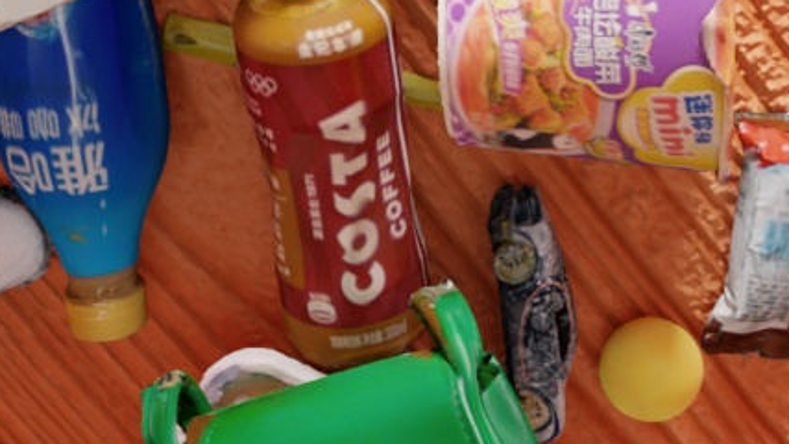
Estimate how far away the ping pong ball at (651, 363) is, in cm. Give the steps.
Opposite edges: (598, 369), (704, 369)
True size ≈ 4.1 cm
Size in the image = 704 − 598 = 106 px
Focal length ≈ 1700 px
Depth = focal length × true size / size in the image = 1700 × 4.1 / 106 = 65.8 cm
